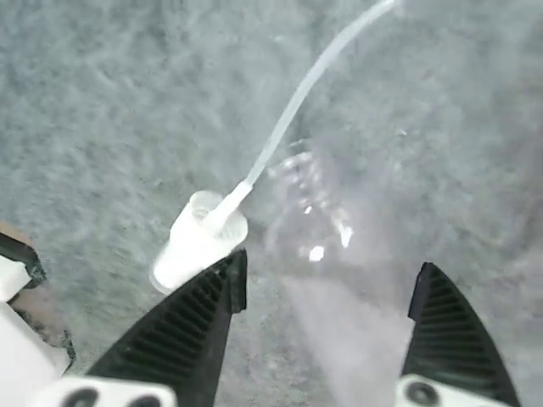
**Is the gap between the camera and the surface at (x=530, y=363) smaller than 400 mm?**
Yes

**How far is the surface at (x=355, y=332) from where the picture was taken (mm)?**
173 mm.

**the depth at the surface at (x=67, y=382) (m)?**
Somewhere near 0.073 m.

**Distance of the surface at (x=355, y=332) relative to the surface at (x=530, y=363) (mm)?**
Straight line: 77 mm.

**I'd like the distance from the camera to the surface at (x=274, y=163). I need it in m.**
It's 0.139 m away.

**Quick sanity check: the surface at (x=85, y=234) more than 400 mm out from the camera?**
No

